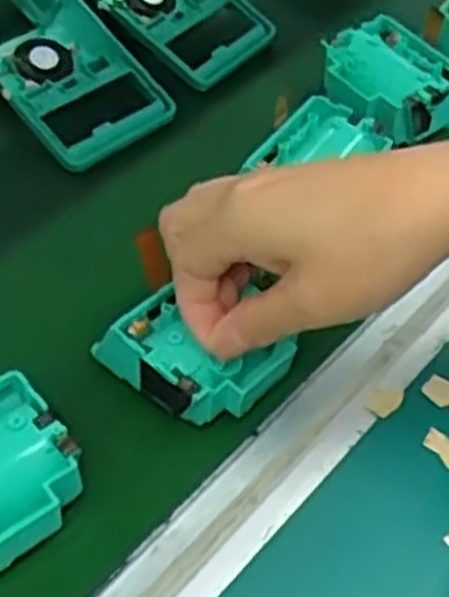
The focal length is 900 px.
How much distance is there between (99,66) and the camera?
55.7cm

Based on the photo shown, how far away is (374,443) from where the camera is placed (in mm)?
402

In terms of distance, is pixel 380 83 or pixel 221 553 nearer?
pixel 221 553

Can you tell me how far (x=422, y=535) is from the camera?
37.6cm

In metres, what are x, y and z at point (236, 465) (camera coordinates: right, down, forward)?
(0.006, 0.075, 0.399)

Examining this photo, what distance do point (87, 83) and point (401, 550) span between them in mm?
331

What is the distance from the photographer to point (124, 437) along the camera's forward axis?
16.40 inches

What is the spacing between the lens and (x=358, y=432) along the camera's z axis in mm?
407

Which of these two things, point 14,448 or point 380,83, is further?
point 380,83

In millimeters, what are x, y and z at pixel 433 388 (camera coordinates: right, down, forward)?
(100, 43, 420)

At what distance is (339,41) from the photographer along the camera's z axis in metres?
0.543

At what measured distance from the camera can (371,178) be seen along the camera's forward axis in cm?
33.4

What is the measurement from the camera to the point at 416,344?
17.29 inches

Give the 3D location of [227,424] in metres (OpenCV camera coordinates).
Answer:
(0.002, 0.059, 0.414)

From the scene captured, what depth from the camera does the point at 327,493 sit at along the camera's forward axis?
38.8 cm

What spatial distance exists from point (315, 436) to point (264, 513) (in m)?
0.045

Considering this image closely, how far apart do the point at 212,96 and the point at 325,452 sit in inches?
10.13

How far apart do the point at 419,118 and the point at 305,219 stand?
212mm

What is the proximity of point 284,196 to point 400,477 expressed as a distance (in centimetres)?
14.1

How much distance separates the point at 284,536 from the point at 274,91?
295 mm
